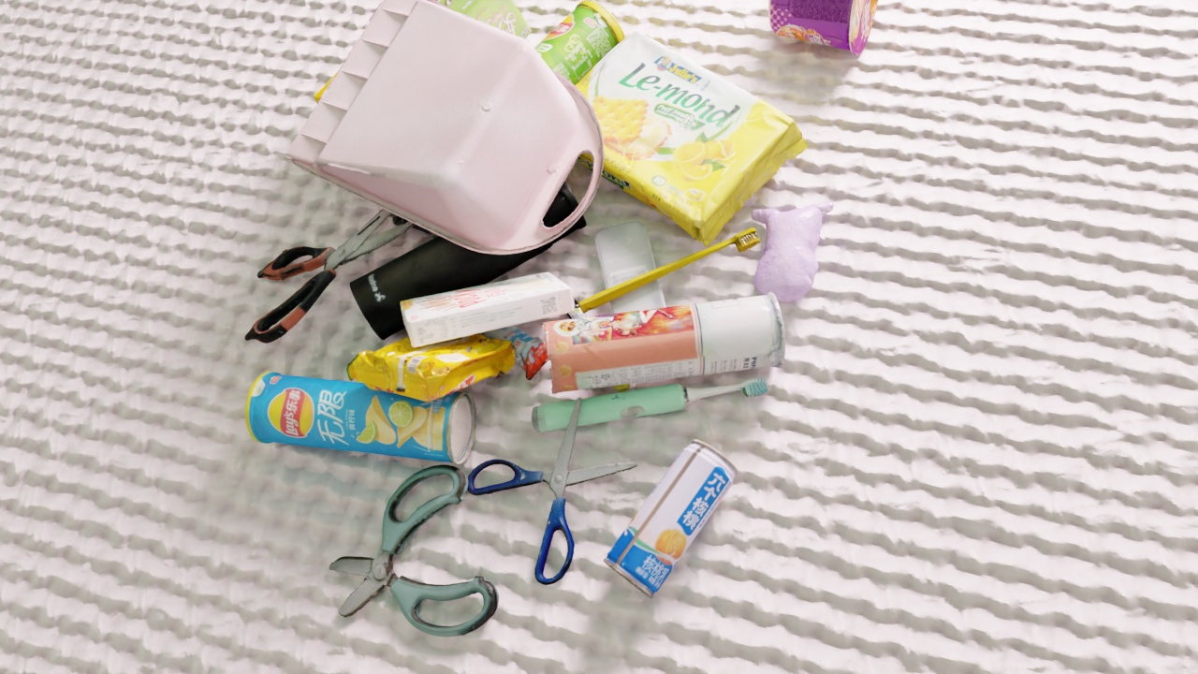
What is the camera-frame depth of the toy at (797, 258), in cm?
84.4
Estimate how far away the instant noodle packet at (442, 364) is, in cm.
80.8
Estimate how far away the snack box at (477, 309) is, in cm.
83.0
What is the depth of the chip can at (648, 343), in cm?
79.7
